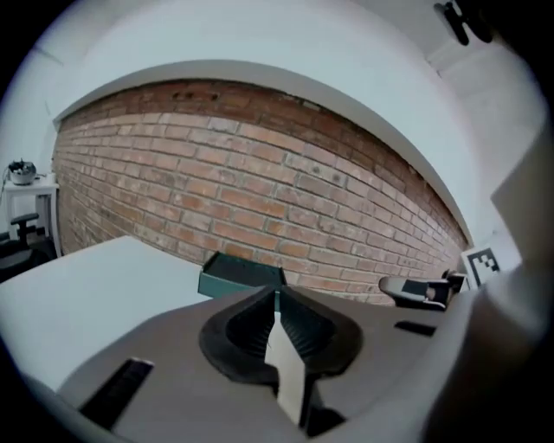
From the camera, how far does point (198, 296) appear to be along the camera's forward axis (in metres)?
0.305

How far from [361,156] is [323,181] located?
217 mm

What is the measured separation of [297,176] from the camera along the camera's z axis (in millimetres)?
441

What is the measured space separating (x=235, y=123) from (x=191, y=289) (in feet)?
1.860

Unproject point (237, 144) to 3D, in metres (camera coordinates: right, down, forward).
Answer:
(-0.136, -0.272, 0.405)

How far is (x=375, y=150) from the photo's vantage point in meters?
0.452

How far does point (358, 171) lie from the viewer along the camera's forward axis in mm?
460

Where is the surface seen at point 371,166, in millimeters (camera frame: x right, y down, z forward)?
(404, -237, 462)

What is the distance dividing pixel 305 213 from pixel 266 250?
0.194 meters

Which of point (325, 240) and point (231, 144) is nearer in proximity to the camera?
point (231, 144)

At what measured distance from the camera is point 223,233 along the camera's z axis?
0.442 metres

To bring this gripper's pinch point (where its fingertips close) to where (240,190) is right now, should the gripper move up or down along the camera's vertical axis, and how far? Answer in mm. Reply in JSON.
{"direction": "up", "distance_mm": 160}

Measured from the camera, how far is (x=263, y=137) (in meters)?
0.410

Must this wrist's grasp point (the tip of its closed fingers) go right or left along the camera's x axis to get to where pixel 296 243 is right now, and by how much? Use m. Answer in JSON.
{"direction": "right", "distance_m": 0.064}

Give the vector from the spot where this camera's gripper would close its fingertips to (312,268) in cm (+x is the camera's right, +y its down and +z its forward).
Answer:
(13.5, 13.2, 38.4)

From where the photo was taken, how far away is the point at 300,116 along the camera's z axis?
40.8 cm

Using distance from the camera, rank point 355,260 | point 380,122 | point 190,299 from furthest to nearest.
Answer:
point 355,260 → point 380,122 → point 190,299

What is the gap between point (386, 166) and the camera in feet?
1.538

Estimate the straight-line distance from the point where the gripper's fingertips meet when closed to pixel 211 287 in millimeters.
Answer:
299

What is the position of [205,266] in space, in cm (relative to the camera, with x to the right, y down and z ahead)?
(-19.7, 12.4, 32.5)

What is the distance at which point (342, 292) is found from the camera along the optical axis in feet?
1.736

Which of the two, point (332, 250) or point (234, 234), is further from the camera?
point (332, 250)

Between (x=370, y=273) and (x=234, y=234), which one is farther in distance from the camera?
(x=370, y=273)

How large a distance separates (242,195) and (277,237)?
0.627 feet

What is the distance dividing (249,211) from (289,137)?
0.302 metres

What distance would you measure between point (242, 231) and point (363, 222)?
489 mm

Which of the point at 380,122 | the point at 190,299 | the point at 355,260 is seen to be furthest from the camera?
the point at 355,260
